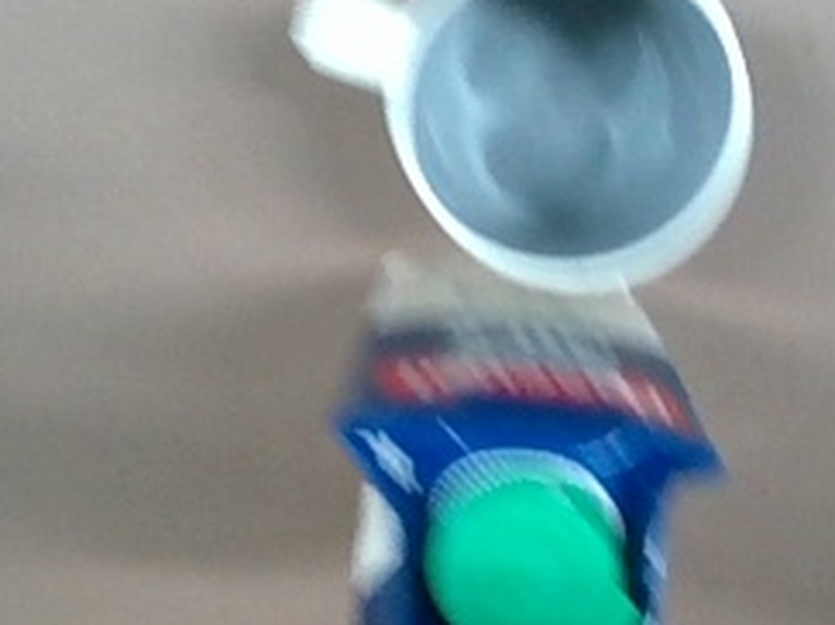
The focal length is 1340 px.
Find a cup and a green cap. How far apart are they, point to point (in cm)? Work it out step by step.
Cup: at (561, 73), depth ≈ 39.1 cm
Green cap: at (520, 554), depth ≈ 24.0 cm
Gap across the image ≈ 11.5 cm
Depth gap = 39.1 - 24.0 = 15.1 cm
Total distance = √(gap across the image² + depth gap²) = √(11.5² + 15.1²) = 19.0 cm
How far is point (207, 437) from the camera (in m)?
0.41
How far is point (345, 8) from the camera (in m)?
0.31
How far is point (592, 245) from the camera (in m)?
0.33
